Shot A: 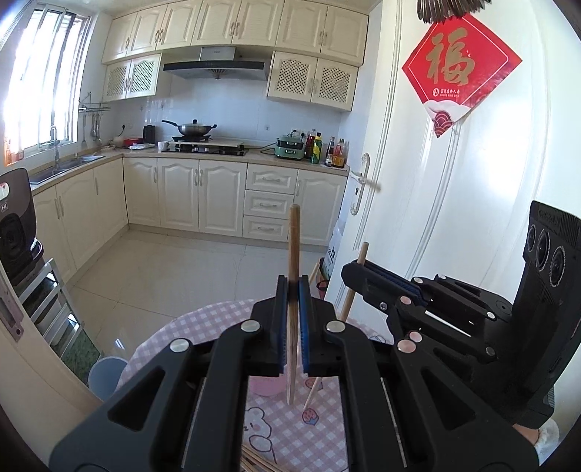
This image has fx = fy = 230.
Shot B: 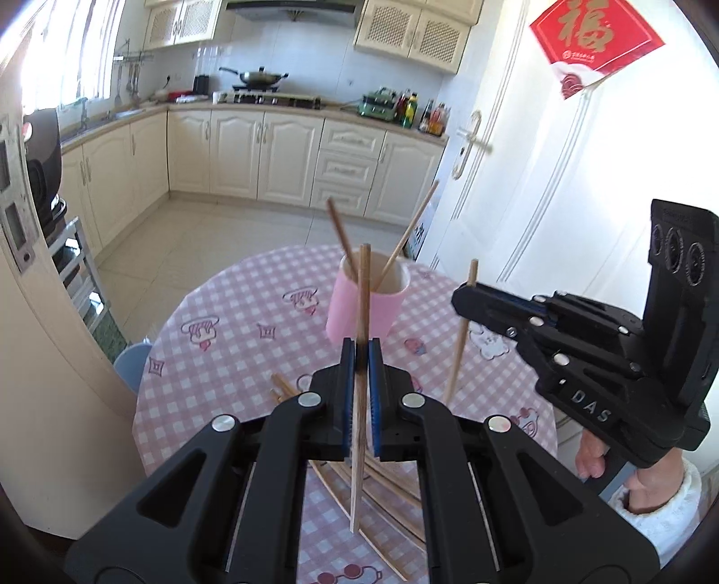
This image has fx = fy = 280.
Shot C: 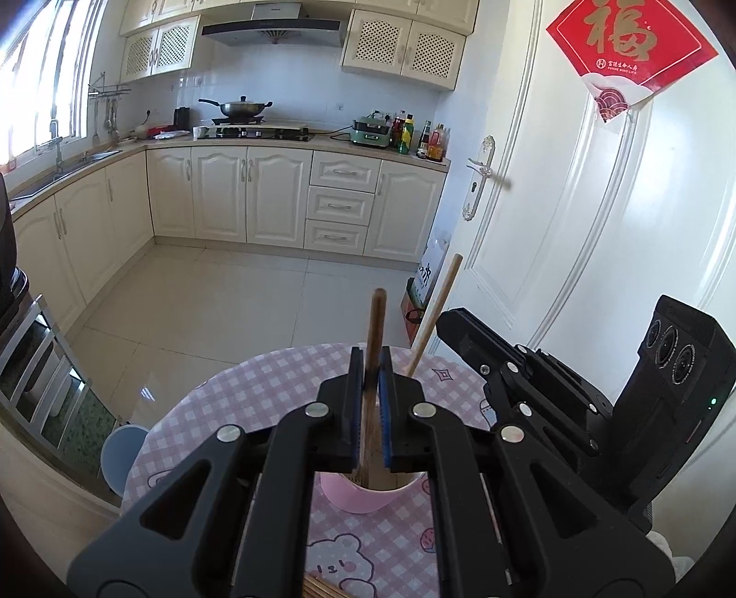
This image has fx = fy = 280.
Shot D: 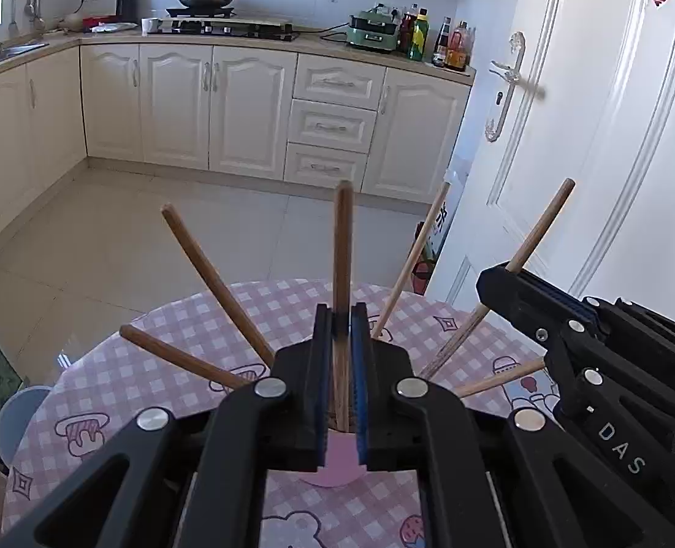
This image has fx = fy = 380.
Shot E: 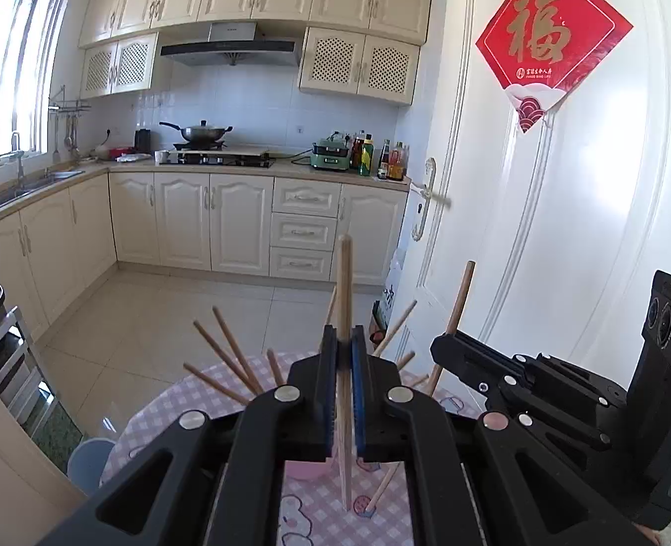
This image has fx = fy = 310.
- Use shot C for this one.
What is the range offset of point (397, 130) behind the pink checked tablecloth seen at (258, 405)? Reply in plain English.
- It's 1.427 metres farther away.
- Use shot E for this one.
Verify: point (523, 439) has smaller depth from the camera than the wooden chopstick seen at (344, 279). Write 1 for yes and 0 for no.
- 1
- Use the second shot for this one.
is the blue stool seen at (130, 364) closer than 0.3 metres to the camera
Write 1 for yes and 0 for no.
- 0
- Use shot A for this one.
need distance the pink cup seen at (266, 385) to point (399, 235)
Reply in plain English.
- Roughly 0.539 metres.
